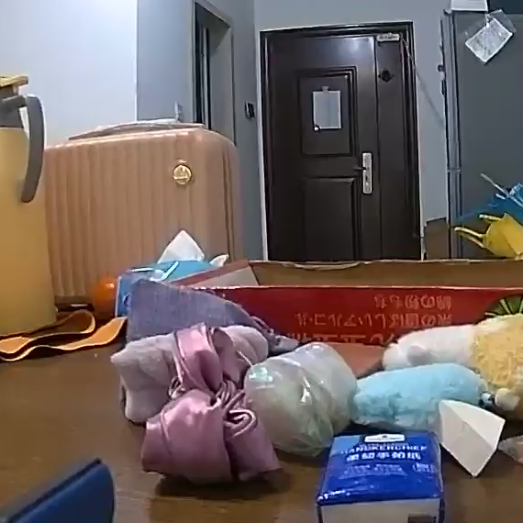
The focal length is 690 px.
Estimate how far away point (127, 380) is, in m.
0.43
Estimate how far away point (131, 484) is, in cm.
34.5
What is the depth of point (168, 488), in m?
0.34
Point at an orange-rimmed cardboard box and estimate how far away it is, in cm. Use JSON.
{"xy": [374, 302], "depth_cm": 51.6}
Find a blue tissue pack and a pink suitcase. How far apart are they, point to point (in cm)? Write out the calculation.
Blue tissue pack: at (380, 493), depth: about 27.5 cm
Pink suitcase: at (125, 186), depth: about 85.0 cm
Difference across the image: about 37.6 cm
Depth difference = 85.0 - 27.5 = 57.5 cm
Straight-line distance = sqrt(difference across the image^2 + depth difference^2) = sqrt(37.6^2 + 57.5^2) = 68.7 cm
